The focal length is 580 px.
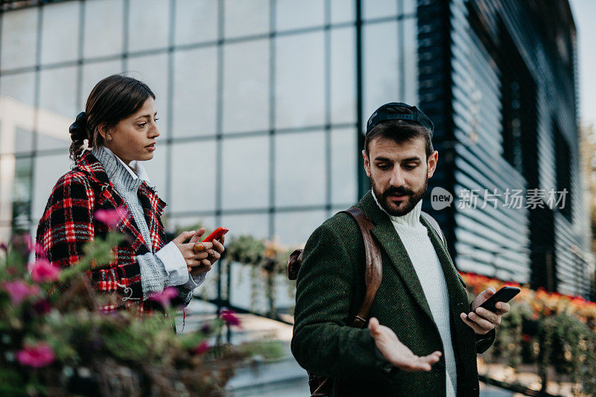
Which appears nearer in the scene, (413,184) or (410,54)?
(413,184)

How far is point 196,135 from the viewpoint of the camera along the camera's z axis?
11.7 meters

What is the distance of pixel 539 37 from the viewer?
57.9 ft

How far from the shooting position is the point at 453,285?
190cm

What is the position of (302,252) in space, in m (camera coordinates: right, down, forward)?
(0.01, 0.20, 2.11)

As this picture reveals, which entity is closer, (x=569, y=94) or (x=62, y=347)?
(x=62, y=347)

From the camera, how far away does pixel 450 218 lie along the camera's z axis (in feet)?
26.9

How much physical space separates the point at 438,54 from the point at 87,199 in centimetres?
780

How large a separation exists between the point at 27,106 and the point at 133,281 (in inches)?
508

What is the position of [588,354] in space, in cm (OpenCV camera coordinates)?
(280, 150, 557)

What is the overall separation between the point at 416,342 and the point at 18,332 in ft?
3.91

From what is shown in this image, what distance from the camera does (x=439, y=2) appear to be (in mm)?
8836

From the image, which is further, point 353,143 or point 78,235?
point 353,143

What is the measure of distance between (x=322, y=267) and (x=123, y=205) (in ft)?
2.21

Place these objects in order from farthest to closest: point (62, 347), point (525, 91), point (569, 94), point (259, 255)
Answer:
point (569, 94), point (525, 91), point (259, 255), point (62, 347)

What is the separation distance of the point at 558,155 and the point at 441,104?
1388 centimetres

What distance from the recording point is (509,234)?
12.0 meters

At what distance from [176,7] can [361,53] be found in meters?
8.55

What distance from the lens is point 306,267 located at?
1.79 metres

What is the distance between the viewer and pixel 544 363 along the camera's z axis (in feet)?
18.9

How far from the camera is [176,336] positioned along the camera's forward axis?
96 cm

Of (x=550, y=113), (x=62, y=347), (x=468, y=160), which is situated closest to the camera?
(x=62, y=347)

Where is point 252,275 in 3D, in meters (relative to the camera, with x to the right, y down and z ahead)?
(-0.53, 0.89, 6.71)
